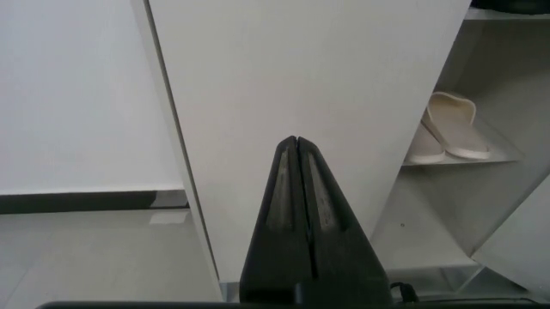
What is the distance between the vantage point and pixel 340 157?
0.386 m

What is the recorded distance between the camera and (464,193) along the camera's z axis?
63.4 cm

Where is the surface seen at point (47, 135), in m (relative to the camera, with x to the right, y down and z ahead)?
(-0.540, -0.055, 0.663)

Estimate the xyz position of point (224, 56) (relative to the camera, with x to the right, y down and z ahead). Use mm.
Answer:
(-50, -103, 283)

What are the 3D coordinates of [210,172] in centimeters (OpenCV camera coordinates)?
(-8.9, 1.9, 38.9)

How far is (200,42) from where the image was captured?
0.272 m

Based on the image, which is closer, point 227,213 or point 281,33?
point 281,33

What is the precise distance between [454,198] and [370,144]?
1.443ft

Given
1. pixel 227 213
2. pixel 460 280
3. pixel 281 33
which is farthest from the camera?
pixel 460 280

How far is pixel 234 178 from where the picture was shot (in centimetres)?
40.0

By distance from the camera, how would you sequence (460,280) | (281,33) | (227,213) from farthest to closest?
1. (460,280)
2. (227,213)
3. (281,33)

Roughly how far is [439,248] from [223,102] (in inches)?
23.23

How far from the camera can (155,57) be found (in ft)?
0.904

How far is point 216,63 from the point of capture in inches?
11.29

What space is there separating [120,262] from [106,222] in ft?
0.472

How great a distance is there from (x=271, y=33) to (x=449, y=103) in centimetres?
46.6

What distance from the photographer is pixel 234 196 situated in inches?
16.75

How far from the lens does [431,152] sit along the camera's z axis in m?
0.483

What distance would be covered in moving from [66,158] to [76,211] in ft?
0.669

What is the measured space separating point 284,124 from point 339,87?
0.077 metres

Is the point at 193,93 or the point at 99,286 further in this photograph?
the point at 99,286

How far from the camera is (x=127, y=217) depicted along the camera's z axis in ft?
2.683
